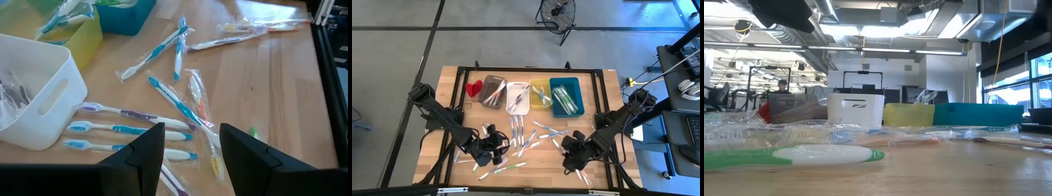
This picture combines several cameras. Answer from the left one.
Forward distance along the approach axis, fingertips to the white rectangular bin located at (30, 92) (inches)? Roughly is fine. About 7 in.
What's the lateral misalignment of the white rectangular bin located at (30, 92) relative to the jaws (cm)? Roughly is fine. My estimate is 26 cm to the left.
